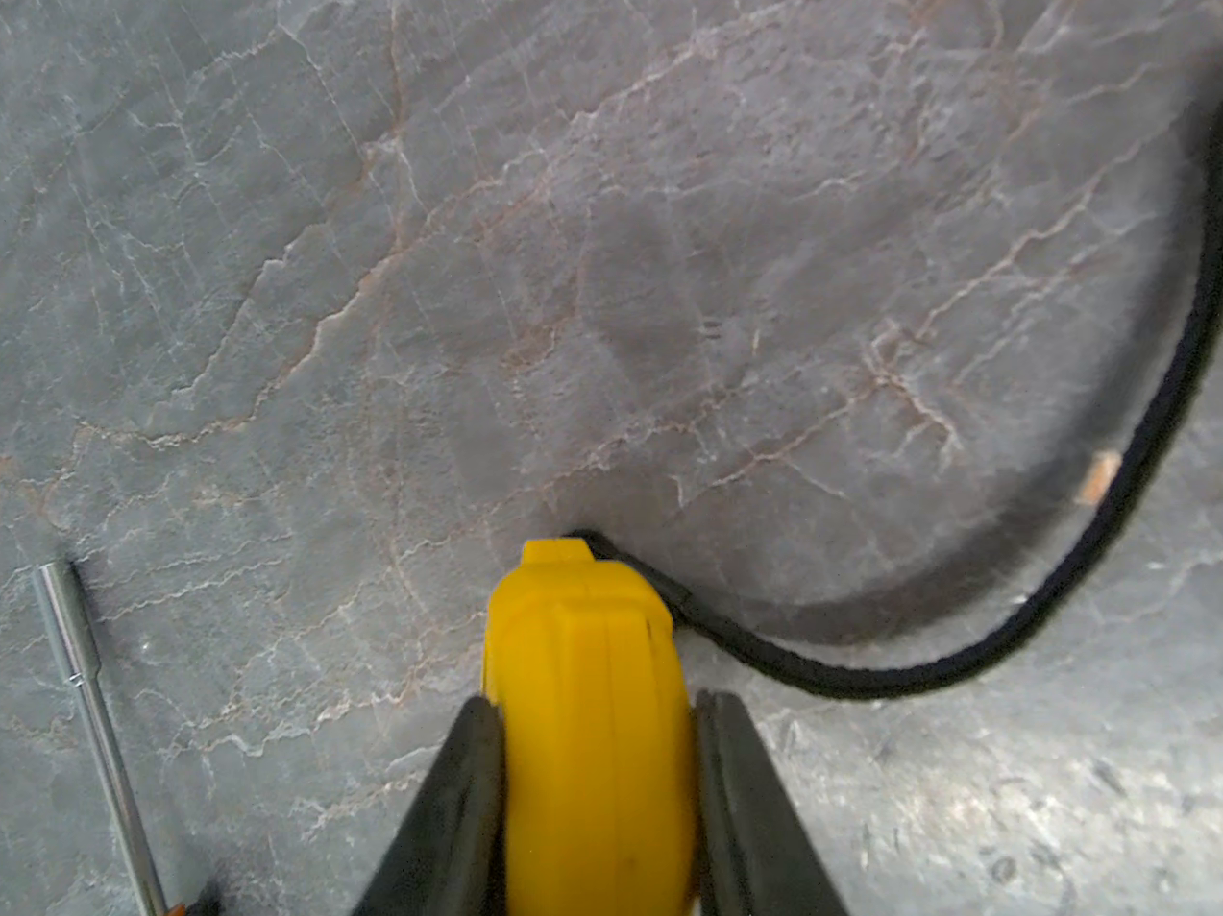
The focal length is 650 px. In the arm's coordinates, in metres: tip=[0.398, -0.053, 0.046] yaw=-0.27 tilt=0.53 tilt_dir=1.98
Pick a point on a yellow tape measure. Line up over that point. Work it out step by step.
Yellow tape measure: at (579, 635)
Spot straight below the gripper: (595, 740)
Gap right in the image ≈ 0.003 m
Gap up in the image ≈ 0.020 m
Image right, in the arm's axes = (cos(yaw), sin(yaw)) = (cos(-0.27), sin(-0.27)) = (0.964, -0.267)
Image up, in the arm's axes = (-sin(yaw), cos(yaw)) = (0.267, 0.964)
Move = gap right * image right + gap up * image up = 0.003 * (0.964, -0.267) + 0.020 * (0.267, 0.964) = (0.008, 0.018) m
Goal = tip + move = (0.398, -0.053) + (0.008, 0.018) = (0.406, -0.035) m
Length of the move = sqrt(0.008^2 + 0.018^2) = 0.01970 m
Lined up to begin with (within 0.02 m)? 0.01970 < 0.02, so yes
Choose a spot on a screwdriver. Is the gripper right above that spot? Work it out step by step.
Screwdriver: at (102, 733)
Spot straight below the gripper: (595, 740)
Gap right in the image ≈ -0.167 m
Gap up in the image ≈ -0.051 m
Image right, in the arm's axes = (cos(yaw), sin(yaw)) = (cos(-0.27), sin(-0.27)) = (0.964, -0.267)
Image up, in the arm's axes = (-sin(yaw), cos(yaw)) = (0.267, 0.964)
Move = gap right * image right + gap up * image up = -0.167 * (0.964, -0.267) + (-0.051) * (0.267, 0.964) = (-0.175, -0.005) m
Goal = tip + move = (0.398, -0.053) + (-0.175, -0.005) = (0.223, -0.058) m
Length of the move = sqrt((-0.175)^2 + (-0.005)^2) = 0.175 m
Lined up (within 0.02 m)? 0.175 >= 0.02, so no
